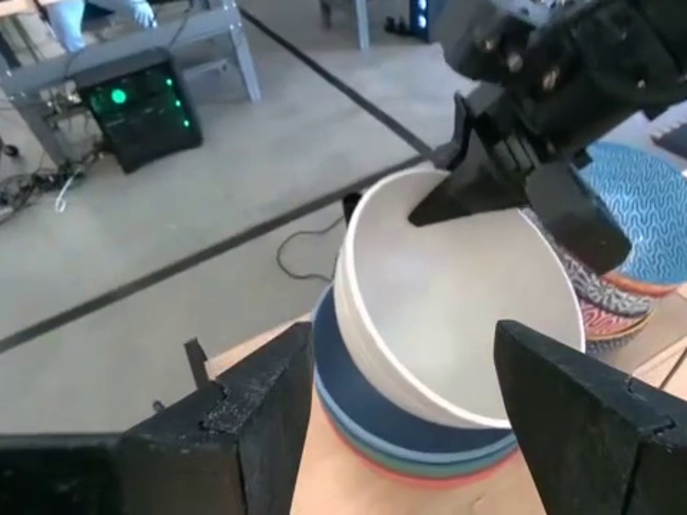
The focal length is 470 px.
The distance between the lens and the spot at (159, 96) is 270 cm.
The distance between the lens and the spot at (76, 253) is 231 cm.
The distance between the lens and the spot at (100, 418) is 161 cm.
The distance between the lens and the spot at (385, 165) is 246 cm.
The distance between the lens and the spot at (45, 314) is 203 cm.
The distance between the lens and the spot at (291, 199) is 236 cm.
